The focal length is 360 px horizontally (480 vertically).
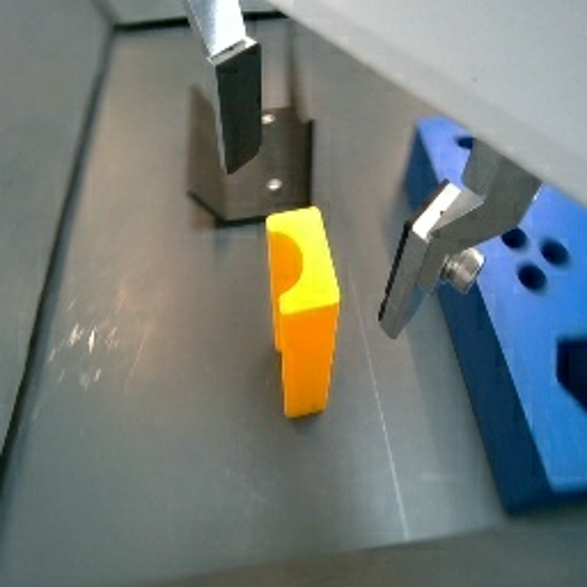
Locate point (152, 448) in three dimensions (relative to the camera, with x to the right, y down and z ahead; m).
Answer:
(-0.090, 0.076, 0.239)

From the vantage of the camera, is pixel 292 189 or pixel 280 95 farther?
pixel 280 95

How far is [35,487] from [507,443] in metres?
0.294

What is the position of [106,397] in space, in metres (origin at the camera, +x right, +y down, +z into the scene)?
(-0.128, 0.055, 0.254)

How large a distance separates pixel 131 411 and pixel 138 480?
3.7 centimetres

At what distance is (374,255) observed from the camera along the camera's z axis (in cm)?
30.7

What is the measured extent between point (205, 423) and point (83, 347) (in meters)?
0.109

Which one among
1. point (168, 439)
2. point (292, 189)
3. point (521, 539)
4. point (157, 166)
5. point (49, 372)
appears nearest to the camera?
point (521, 539)

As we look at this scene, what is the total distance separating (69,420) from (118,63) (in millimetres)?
353

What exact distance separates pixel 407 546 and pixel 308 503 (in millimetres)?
59

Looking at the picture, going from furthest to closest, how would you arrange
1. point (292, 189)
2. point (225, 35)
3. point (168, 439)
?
point (292, 189) → point (168, 439) → point (225, 35)

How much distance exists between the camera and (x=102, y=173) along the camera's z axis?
358 millimetres

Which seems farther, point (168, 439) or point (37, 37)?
point (37, 37)

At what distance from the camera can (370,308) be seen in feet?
0.932

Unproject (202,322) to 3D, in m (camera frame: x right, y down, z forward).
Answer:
(-0.065, 0.015, 0.281)

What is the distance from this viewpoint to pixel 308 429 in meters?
0.243

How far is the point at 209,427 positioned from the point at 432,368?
0.162m

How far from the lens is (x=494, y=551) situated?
0.192m

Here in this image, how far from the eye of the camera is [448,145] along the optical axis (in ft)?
0.956

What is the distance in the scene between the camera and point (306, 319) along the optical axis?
170 mm

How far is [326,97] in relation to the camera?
409 millimetres

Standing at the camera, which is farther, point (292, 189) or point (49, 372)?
point (292, 189)

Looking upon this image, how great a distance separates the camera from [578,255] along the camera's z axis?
0.787 feet
